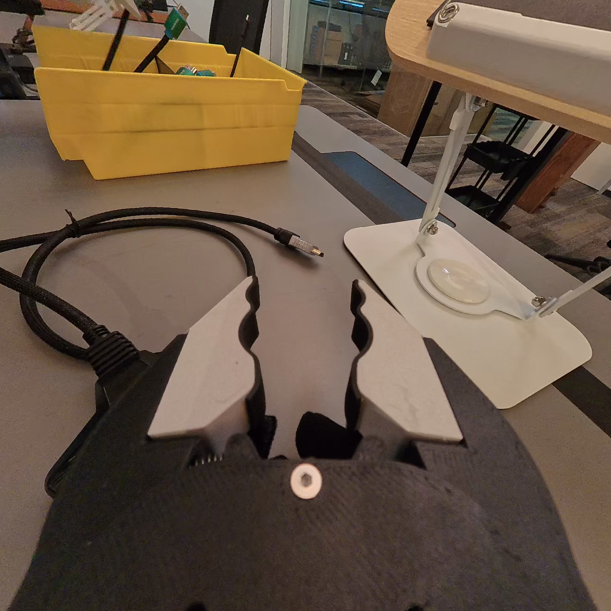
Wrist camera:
How far into the scene is the spot at pixel (x=159, y=18), counting from the camera? A rough figure will do.
1.2 m
Length of the straight line joining the spot at pixel (x=563, y=192) and the spot at pixel (x=4, y=132)? A rough figure will do.
3.7 m
how far between the spot at pixel (x=388, y=266) and the spot at pixel (x=492, y=195)
A rough figure will do.
2.6 m
how much further is the spot at pixel (x=491, y=133) than the spot at pixel (x=493, y=20) from the cam
A rough figure will do.
3.4 m
Looking at this photo, what's the depth of the spot at pixel (x=563, y=192)? A rough figure will do.
2.5 m
The spot at pixel (x=4, y=132): less than 0.2 m from camera? Yes or no?
no
Estimate, in the real 3D scene, the distance from the spot at pixel (x=491, y=133) to the spot at pixel (x=159, y=18). A rough figure will do.
4.1 m
Find the depth of the spot at pixel (x=492, y=195). A rough figure will do.
2.2 m
